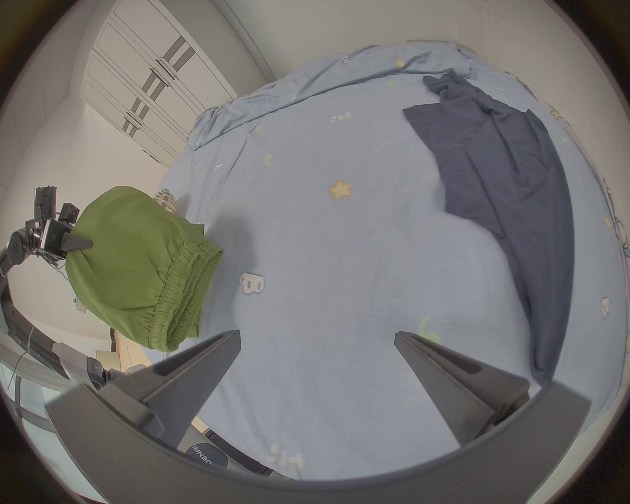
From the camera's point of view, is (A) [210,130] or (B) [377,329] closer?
(B) [377,329]

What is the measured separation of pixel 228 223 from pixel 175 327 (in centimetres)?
21.8

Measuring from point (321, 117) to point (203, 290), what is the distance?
18.35 inches

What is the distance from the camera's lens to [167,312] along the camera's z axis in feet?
0.594

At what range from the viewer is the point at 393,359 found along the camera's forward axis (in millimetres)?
148

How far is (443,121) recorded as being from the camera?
221 millimetres

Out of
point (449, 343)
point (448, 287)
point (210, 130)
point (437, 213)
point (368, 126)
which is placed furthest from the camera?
point (210, 130)

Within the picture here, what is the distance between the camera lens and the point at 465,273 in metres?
0.149

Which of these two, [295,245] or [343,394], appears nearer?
[343,394]

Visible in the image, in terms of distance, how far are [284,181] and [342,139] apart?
0.480 ft

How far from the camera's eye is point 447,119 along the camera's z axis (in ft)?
0.712

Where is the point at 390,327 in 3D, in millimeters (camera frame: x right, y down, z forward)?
(81, 80, 162)

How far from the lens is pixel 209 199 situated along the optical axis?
0.408m

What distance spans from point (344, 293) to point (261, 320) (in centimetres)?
12.2

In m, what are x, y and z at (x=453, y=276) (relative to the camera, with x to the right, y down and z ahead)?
(0.153, 0.026, 0.154)

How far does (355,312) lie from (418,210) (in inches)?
6.00

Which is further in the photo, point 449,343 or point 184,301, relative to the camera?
point 184,301

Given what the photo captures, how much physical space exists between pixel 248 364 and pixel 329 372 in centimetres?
11.7

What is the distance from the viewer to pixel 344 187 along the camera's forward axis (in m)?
0.253

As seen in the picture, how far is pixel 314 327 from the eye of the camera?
0.629 feet

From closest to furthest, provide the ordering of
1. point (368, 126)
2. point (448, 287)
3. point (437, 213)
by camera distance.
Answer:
1. point (448, 287)
2. point (437, 213)
3. point (368, 126)

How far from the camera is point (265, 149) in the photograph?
394 millimetres

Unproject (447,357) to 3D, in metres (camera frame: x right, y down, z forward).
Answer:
(0.058, 0.046, 0.055)
